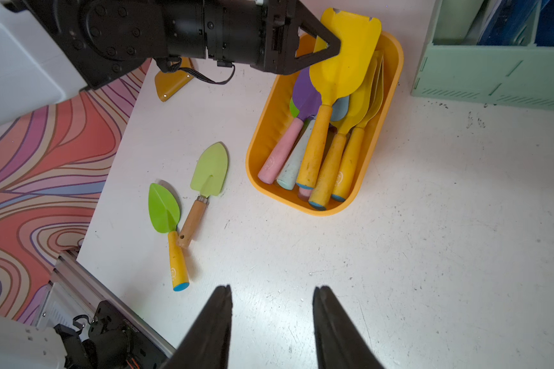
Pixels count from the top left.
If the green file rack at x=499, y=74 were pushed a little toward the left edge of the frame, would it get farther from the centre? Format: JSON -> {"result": "no"}
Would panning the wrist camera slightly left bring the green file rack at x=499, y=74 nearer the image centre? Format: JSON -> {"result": "no"}
